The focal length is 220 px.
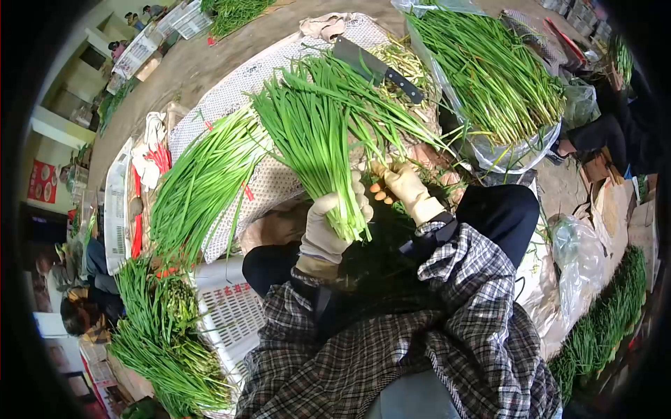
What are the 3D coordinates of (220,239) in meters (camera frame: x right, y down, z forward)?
(-0.313, 0.070, 0.472)

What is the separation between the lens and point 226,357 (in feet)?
1.407

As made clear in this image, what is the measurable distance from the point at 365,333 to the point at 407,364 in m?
0.090

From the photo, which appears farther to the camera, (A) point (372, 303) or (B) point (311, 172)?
(A) point (372, 303)

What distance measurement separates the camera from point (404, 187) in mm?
347

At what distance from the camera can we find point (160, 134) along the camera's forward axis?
514 millimetres

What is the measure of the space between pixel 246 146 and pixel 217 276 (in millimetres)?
432

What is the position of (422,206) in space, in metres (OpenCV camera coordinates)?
(0.124, -0.009, 0.331)

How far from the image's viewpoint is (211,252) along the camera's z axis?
47.1 cm

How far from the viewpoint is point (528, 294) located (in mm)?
621

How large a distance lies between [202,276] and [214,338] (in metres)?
0.190

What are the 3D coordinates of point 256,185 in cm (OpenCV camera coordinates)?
(-19.3, -5.8, 43.3)

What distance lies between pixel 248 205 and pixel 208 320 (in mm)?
367

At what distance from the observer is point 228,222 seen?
1.438 ft

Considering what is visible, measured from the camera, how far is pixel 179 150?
49.9 cm

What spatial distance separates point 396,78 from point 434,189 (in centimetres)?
43.4

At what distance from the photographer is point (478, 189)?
19.22 inches

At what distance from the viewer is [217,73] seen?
1.066 meters

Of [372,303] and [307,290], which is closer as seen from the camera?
[307,290]

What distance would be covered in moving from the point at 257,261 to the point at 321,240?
5.71 inches
